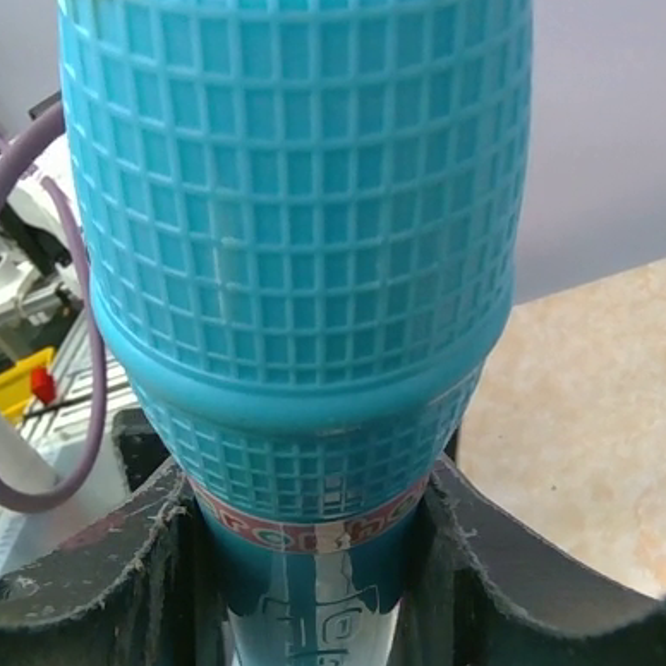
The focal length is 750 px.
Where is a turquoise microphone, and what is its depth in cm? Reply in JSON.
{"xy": [294, 59], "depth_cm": 5.5}
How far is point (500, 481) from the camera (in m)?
0.610
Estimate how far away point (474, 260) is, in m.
0.070
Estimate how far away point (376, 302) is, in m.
0.067
